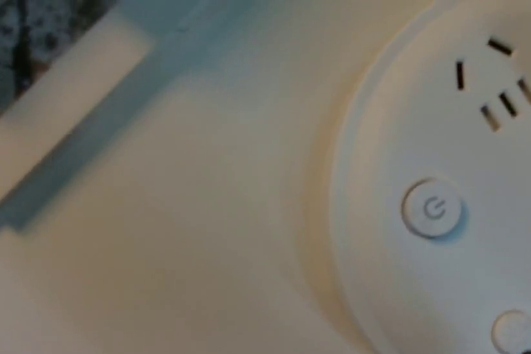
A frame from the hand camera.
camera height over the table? 7.2 in.
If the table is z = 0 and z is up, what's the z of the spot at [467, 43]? 1.2 in.
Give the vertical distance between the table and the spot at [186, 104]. 0.0 in.
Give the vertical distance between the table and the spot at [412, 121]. 1.2 in.
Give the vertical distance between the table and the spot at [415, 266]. 1.2 in.
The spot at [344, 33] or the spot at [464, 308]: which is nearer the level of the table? The spot at [344, 33].
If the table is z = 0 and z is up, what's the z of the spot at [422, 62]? 1.2 in.
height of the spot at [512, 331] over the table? 1.3 in.
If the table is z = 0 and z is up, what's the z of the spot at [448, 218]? 1.3 in.
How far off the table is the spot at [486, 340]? 1.2 in.
